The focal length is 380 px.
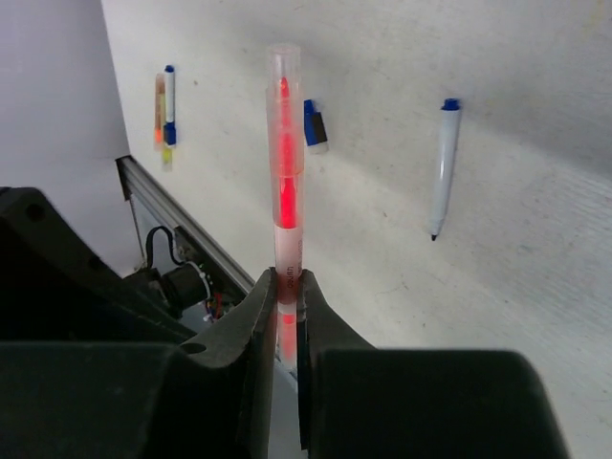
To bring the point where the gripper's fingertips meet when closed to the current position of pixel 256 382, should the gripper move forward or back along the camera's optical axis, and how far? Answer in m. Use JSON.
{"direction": "back", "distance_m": 0.057}

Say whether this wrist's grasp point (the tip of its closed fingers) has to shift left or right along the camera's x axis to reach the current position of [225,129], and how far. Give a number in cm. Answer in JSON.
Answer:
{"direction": "left", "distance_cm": 8.0}

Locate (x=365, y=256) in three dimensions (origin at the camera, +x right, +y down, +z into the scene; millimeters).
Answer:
(49, 17, 306)

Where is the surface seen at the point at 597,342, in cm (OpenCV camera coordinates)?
(15.3, 5.7, 19.5)

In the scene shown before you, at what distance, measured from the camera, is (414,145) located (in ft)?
0.766

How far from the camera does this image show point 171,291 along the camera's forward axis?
53.0 centimetres

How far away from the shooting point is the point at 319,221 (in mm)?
333

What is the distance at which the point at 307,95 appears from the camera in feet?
0.939

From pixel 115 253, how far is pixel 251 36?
0.678 metres

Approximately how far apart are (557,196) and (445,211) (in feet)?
0.208

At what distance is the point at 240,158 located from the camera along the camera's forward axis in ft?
1.295

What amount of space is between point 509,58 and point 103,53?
627 mm

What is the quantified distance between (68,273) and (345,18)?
21.4cm

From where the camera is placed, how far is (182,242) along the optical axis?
0.603m

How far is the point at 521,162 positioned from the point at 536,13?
6.7 cm

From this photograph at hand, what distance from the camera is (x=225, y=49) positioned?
34.3cm

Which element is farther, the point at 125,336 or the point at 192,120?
the point at 192,120

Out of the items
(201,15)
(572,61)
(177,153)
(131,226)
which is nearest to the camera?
(572,61)

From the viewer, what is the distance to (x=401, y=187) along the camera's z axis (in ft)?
0.833

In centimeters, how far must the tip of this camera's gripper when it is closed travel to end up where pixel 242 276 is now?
36.7

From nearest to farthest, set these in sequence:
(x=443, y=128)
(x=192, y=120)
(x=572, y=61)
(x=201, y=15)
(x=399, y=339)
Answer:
(x=572, y=61) → (x=443, y=128) → (x=399, y=339) → (x=201, y=15) → (x=192, y=120)

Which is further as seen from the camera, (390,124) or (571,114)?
(390,124)

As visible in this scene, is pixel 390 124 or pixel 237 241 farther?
pixel 237 241

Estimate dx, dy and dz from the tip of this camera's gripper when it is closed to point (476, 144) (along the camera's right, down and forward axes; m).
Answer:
(0.100, -0.066, 0.055)

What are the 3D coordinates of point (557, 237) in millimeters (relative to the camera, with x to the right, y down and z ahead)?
(129, 1, 191)

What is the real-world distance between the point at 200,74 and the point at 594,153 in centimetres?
35.6

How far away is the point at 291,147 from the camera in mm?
101
